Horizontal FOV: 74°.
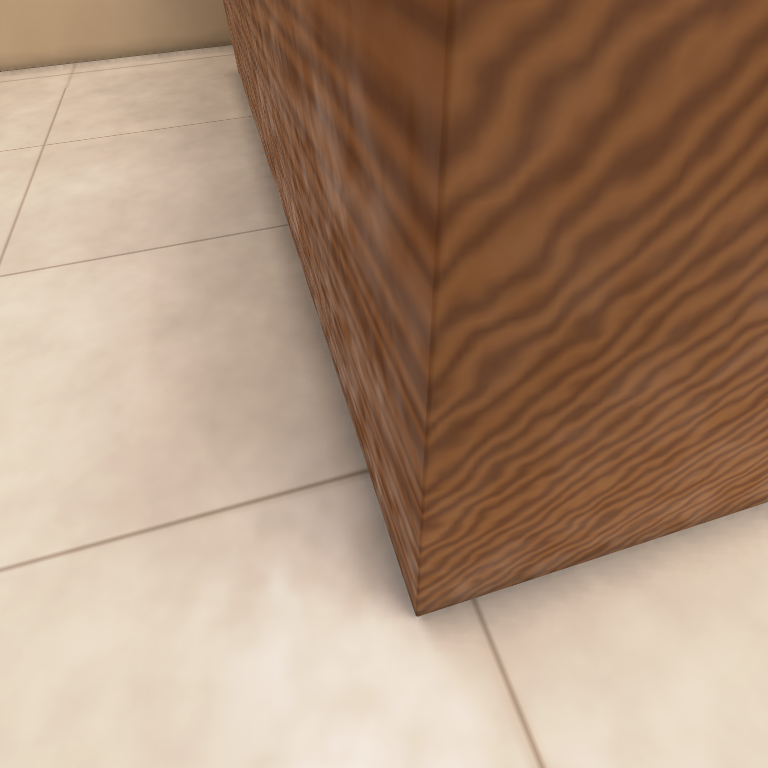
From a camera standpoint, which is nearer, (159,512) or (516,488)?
(516,488)

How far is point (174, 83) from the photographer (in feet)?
4.360

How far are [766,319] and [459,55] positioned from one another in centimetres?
21.1

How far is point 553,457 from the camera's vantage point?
28.0cm

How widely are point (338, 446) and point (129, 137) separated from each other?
970 millimetres

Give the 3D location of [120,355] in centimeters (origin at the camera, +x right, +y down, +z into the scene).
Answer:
(-33.4, -3.6, 63.8)

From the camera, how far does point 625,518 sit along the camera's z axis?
0.390 m

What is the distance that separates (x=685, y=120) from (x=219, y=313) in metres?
0.625

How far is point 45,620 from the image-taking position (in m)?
0.424

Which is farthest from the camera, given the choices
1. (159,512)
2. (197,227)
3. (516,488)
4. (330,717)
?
(197,227)

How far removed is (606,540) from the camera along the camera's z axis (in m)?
0.416

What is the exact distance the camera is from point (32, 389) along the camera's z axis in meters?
0.603

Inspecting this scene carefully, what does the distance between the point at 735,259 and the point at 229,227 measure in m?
0.778

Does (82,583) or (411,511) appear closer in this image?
(411,511)

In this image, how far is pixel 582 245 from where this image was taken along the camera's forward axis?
0.172m

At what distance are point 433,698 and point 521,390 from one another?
0.281 meters

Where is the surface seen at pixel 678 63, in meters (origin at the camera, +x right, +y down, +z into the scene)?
(0.079, -0.086, 0.135)

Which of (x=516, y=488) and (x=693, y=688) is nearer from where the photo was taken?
(x=516, y=488)

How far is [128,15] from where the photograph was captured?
143.3 centimetres

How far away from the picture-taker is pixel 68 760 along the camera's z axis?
35.9 centimetres

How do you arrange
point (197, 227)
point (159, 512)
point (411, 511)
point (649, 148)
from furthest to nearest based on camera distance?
point (197, 227) > point (159, 512) > point (411, 511) > point (649, 148)

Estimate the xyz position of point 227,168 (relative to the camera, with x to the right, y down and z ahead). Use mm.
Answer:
(-306, -421, 984)

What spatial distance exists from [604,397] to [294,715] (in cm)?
32.2
